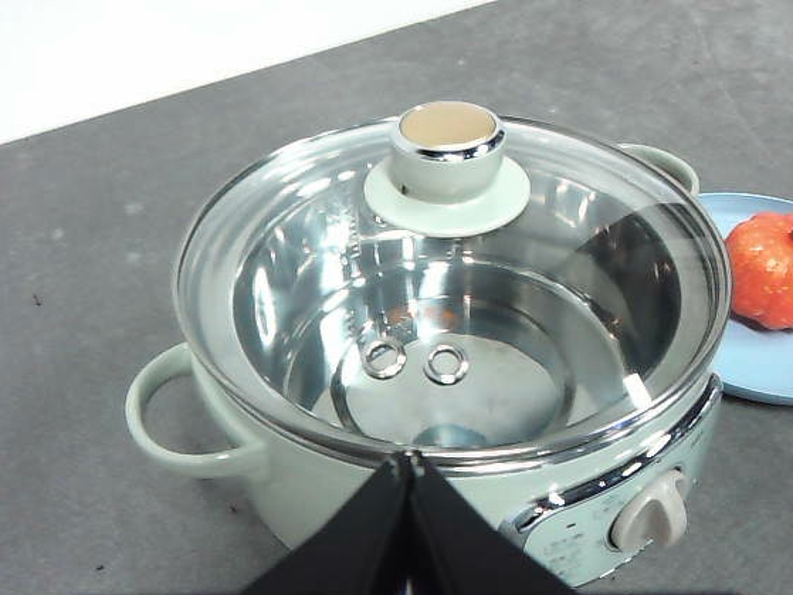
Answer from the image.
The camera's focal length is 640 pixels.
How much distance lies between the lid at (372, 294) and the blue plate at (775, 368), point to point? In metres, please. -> My estimate is 0.261 metres.
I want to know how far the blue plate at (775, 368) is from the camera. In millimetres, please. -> Its depth is about 408 millimetres.
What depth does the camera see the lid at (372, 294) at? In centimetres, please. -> It's 35.0 centimetres away.
